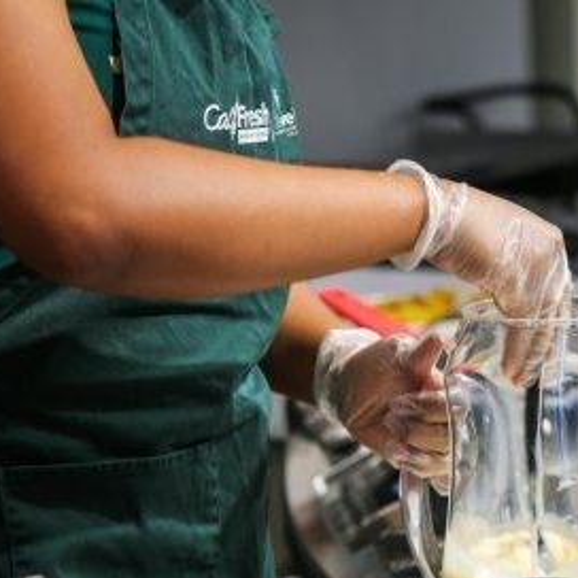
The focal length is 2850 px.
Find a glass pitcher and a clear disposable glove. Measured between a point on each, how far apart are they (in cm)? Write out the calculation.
Glass pitcher: pixel (551, 468), depth ≈ 180.3 cm
Clear disposable glove: pixel (496, 262), depth ≈ 182.2 cm
Offset in the image plane ≈ 13.6 cm
Depth offset = 182.2 - 180.3 = 1.9 cm
Total distance = sqrt(offset in the image plane^2 + depth offset^2) = sqrt(13.6^2 + 1.9^2) = 13.7 cm
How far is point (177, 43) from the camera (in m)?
1.82
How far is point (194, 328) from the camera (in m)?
1.87
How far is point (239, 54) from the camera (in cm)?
187.3
